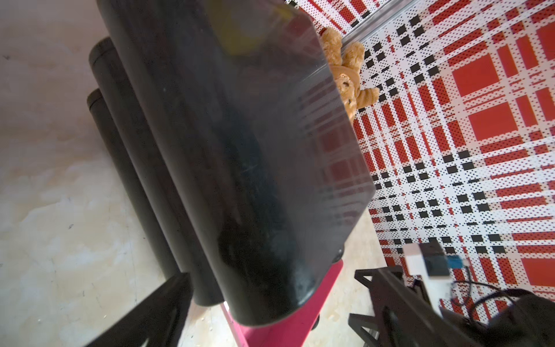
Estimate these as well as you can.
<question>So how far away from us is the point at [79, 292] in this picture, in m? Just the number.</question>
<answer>0.168</answer>
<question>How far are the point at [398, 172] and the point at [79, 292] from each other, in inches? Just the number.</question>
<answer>29.1</answer>
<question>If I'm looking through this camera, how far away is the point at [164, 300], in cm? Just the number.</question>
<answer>7.7</answer>
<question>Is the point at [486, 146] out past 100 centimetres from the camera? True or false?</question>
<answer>False</answer>
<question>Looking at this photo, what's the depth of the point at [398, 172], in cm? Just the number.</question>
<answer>63.7</answer>
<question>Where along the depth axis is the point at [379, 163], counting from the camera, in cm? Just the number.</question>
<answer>66.8</answer>
